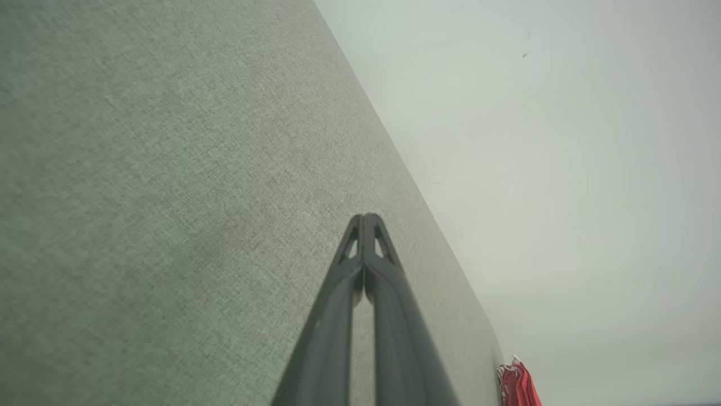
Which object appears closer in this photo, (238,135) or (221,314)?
(221,314)

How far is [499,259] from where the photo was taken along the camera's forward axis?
0.751 m

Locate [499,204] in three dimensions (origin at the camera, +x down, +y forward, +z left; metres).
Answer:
(0.005, 0.675, -0.345)

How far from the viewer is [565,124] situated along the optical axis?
55.7 cm

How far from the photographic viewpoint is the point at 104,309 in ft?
0.349

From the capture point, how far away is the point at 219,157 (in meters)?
0.170

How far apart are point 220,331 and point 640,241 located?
86.7cm

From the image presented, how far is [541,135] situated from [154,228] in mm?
681

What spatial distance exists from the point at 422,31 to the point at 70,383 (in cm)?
62.9

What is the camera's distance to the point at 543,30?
49.0 centimetres

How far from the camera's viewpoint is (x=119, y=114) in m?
0.133

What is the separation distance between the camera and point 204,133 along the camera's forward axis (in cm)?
16.8

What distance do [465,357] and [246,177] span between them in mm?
446

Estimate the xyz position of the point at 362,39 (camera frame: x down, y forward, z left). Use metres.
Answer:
(-0.323, 0.550, -0.006)

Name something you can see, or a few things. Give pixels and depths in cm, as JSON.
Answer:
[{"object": "garment", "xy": [518, 383], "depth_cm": 49.8}]

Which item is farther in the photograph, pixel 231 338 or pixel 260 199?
pixel 260 199

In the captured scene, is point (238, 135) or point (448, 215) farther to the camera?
point (448, 215)

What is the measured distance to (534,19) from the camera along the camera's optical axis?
485 mm
